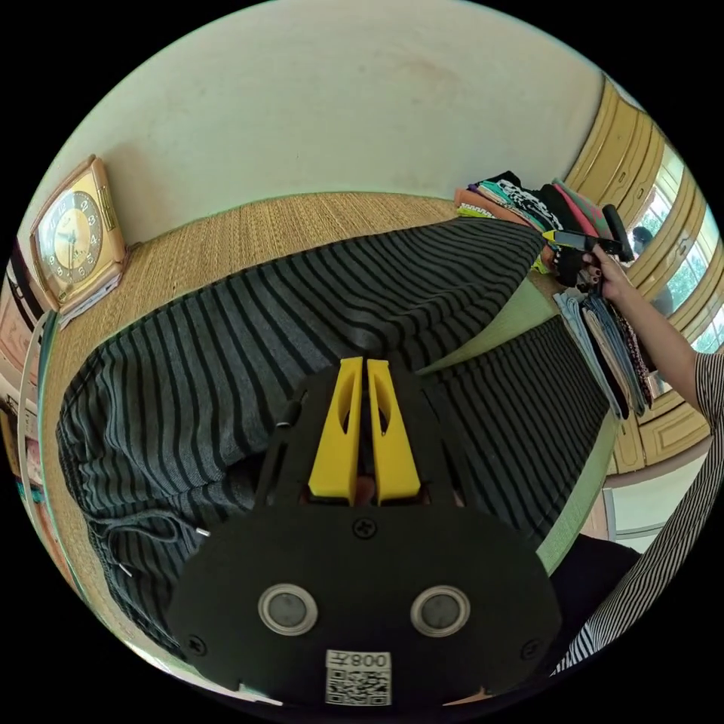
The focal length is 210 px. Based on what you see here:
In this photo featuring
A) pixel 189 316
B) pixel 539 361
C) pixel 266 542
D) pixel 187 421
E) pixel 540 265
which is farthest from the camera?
pixel 540 265

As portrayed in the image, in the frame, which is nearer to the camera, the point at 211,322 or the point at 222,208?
the point at 211,322

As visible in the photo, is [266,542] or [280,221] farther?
[280,221]

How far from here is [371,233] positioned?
432mm

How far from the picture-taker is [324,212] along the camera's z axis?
0.45 m

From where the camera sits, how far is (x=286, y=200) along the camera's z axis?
0.45 m

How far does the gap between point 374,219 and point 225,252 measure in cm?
37.2

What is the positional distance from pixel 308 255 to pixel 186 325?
226 millimetres

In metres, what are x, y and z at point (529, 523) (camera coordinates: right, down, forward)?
(0.233, 0.219, 0.197)

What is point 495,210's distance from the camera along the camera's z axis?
0.53 meters

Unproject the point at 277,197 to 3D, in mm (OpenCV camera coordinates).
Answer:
(-256, -494, 455)

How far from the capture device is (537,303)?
458 millimetres

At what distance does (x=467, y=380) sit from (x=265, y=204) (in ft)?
2.15

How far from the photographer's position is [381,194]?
1.826 feet

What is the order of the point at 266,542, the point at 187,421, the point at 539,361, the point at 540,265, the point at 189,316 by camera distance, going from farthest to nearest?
the point at 540,265 > the point at 539,361 > the point at 189,316 > the point at 187,421 > the point at 266,542

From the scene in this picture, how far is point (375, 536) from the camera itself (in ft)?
0.15

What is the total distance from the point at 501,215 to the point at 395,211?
39.1 centimetres

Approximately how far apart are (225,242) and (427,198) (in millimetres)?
718

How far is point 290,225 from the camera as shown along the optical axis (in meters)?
0.41

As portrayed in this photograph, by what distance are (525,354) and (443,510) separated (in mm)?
411

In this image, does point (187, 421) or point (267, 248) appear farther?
point (267, 248)

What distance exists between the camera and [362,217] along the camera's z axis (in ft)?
1.53

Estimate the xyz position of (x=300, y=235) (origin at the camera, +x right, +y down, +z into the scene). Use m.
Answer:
(-0.145, -0.295, 0.397)
